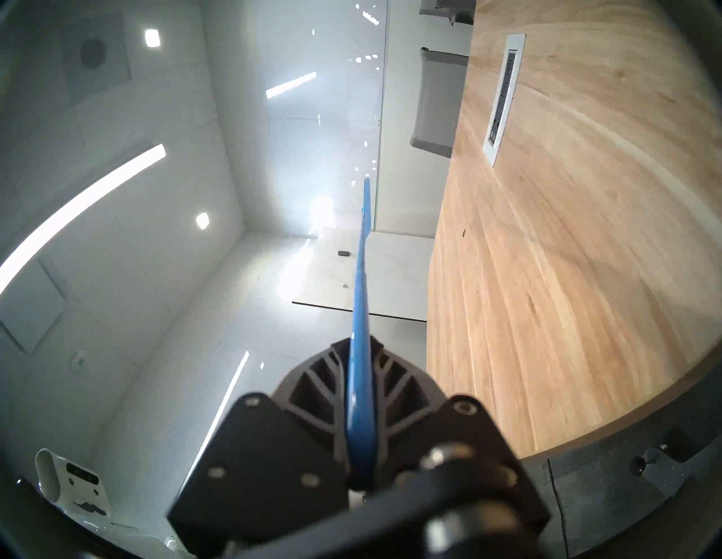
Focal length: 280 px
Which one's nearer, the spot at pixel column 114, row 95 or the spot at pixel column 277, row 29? the spot at pixel column 114, row 95
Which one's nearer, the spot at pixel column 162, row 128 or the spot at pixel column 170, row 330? the spot at pixel column 162, row 128
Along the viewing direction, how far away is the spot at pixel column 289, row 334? ~8.5 feet
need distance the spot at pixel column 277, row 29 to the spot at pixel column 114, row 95 ~5.1 feet
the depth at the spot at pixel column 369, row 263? ~9.5 feet
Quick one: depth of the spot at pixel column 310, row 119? ~8.9 feet
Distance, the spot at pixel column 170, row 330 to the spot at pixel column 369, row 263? ~7.0 feet
